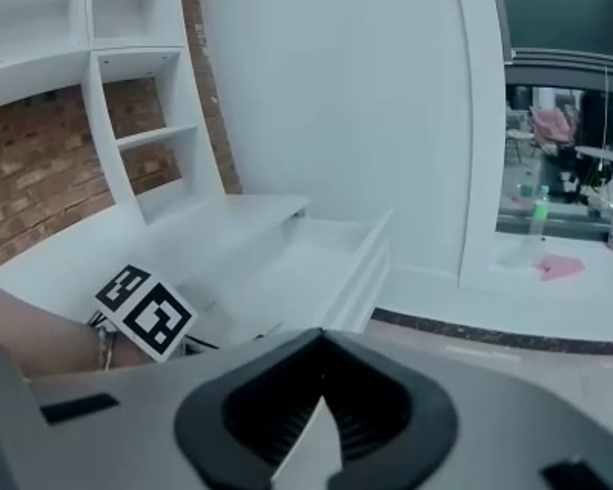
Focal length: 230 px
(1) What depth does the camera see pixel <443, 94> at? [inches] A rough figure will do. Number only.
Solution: 19
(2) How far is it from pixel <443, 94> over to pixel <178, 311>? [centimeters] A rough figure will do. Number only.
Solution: 74
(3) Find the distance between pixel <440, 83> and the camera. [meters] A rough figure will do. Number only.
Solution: 0.48
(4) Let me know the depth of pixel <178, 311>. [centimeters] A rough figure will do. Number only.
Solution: 22
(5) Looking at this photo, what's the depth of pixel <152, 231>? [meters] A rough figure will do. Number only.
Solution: 0.57
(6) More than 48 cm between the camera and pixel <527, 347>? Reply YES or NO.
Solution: YES
